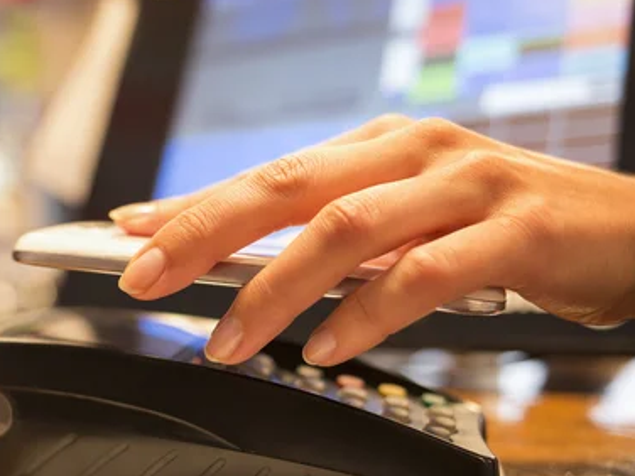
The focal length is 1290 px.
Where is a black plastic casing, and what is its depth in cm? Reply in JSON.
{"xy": [164, 438], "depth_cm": 36.3}
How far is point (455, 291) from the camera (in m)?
0.345
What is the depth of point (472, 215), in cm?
36.0
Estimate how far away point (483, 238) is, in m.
0.349
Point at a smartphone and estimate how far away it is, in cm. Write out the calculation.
Pixel: (228, 272)
Endpoints: (16, 242), (505, 296)
Apparent span = sqrt((505 - 16)^2 + (296 - 242)^2) = 492 px
Actual span: about 14.0 cm
Distance from the camera = focal length * actual span / apparent span = 1290 * 14.0 / 492 = 36.7 cm
